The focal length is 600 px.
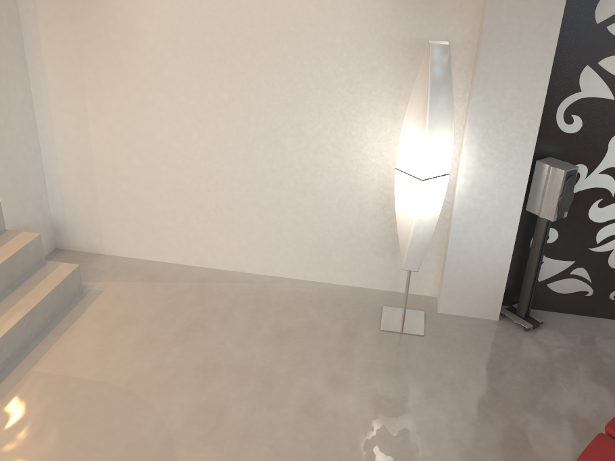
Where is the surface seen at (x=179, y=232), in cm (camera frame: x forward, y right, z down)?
(438, -93, 1)

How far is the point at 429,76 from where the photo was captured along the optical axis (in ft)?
10.3

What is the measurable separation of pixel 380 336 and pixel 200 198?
158 cm

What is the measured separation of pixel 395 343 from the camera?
12.2 feet

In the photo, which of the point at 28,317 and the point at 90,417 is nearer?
the point at 90,417

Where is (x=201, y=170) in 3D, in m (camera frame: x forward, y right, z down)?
(4.13, -0.73, -0.42)

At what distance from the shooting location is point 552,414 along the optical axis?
10.5ft

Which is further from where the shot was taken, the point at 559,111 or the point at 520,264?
the point at 520,264

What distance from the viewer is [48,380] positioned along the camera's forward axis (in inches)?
130

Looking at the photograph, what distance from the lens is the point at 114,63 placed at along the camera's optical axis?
3.91 metres

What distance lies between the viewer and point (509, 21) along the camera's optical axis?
3.20 metres

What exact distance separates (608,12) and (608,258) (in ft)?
5.06

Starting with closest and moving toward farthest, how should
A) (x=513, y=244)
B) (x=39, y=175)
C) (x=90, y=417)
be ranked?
(x=90, y=417) → (x=513, y=244) → (x=39, y=175)

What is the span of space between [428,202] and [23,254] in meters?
2.55

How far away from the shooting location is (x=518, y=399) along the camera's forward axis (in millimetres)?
3311

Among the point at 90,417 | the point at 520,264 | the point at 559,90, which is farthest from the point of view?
the point at 520,264

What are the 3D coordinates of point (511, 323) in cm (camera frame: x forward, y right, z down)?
(397, 136, 62)

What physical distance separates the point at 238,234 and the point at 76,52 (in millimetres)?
1613

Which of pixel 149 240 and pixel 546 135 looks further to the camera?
pixel 149 240

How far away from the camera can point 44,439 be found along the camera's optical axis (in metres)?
2.93

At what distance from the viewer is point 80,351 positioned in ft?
11.6

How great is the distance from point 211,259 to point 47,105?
5.10 feet

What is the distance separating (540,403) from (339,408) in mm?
1116
